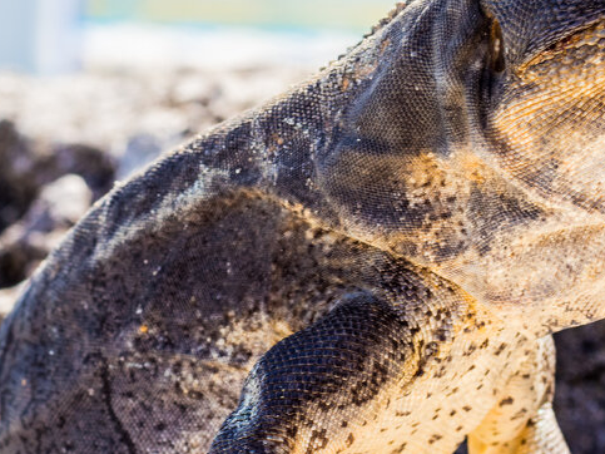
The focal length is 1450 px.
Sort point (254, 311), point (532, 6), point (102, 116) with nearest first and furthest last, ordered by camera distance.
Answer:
1. point (532, 6)
2. point (254, 311)
3. point (102, 116)

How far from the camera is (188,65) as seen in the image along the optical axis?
6.86 meters

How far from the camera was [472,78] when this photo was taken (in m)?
2.31

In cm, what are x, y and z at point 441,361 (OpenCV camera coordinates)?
(24, 23, 254)

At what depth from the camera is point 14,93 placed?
636 centimetres

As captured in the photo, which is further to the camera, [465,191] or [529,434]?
[529,434]

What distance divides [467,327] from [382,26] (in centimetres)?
57

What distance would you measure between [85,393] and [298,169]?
0.70 metres

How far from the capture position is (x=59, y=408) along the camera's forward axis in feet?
9.93

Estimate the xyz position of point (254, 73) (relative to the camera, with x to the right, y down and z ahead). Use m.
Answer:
(-0.20, -0.64, 6.05)

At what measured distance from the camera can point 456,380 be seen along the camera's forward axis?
2.60 metres

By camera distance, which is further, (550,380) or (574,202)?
(550,380)

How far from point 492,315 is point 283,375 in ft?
1.23

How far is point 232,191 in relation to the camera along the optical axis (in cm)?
271

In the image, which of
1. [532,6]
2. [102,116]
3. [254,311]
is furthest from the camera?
[102,116]

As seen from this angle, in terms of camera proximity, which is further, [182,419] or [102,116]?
[102,116]

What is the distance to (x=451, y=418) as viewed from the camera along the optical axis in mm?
2717

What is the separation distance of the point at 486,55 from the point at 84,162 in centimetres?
344

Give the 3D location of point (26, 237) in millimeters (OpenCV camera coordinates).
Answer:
(-934, 32, 5117)

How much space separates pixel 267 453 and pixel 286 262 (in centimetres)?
37

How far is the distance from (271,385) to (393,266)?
29 centimetres

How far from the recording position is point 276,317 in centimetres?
263

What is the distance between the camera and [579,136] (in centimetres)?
220
